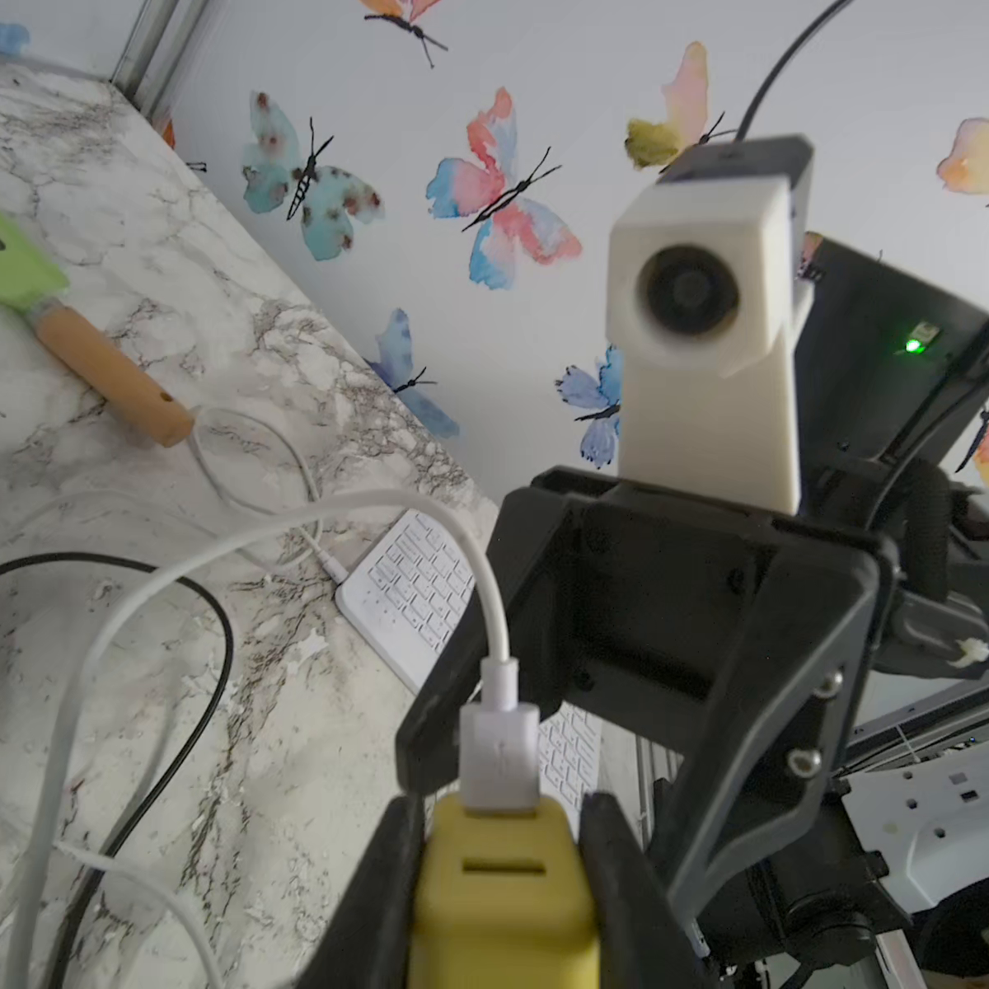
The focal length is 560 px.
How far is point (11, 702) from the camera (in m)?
0.20
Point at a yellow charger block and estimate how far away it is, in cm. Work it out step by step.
Position in the image: (505, 908)
Edges: (415, 891), (589, 891)
Apparent span = 589 - 415 = 174 px
Physical span ≈ 2.2 cm
Depth = focal length · physical span / apparent span = 560 · 2.2 / 174 = 7.1 cm
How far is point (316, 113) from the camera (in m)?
0.54
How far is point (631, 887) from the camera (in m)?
0.07
